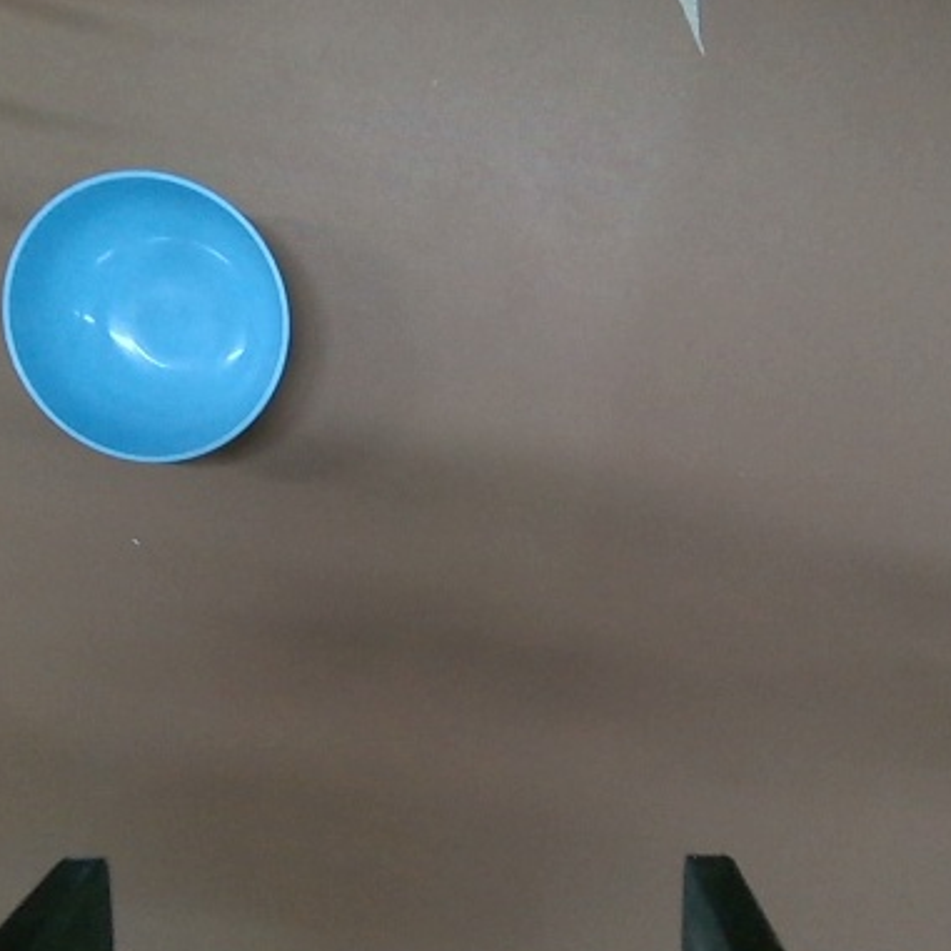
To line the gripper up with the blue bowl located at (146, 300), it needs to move 0.150m to the left.
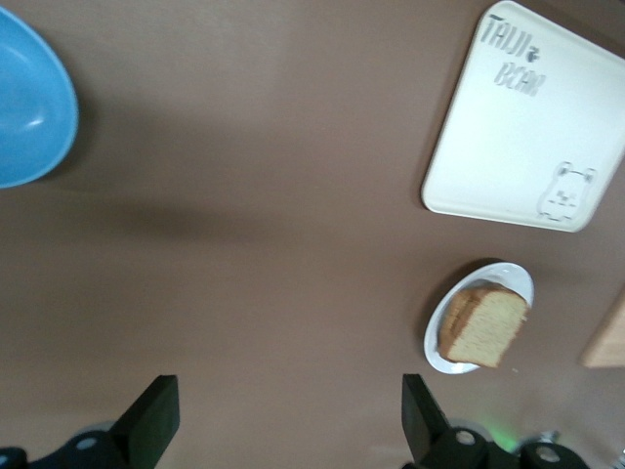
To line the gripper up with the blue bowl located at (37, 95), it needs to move 0.217m to the left.
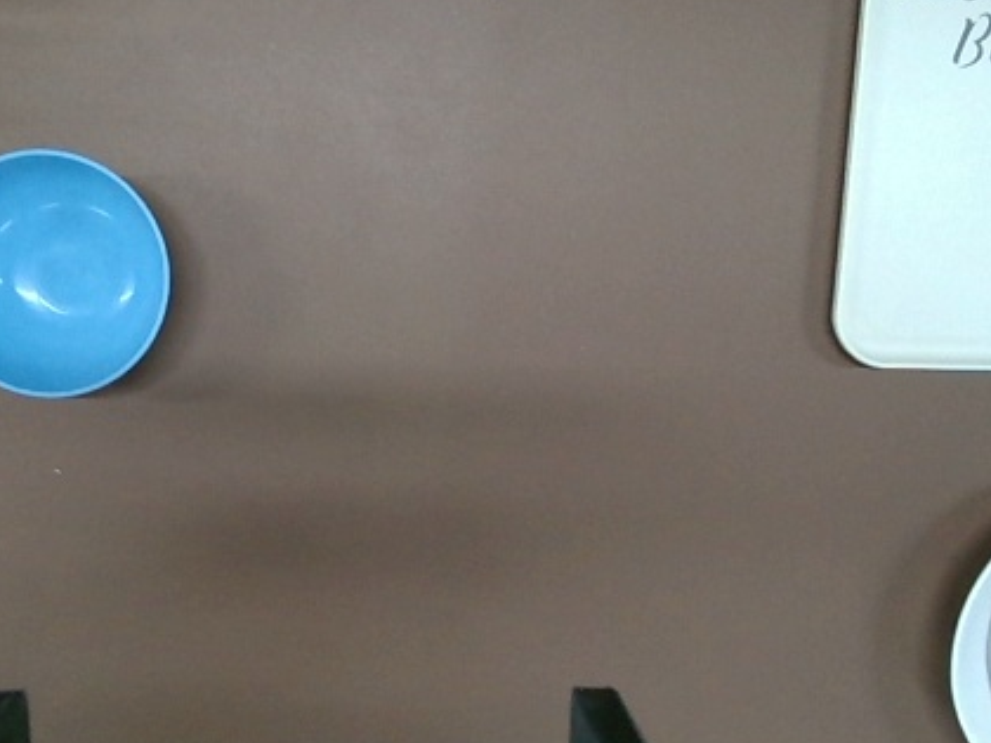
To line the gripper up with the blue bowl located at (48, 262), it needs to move 0.173m to the left.
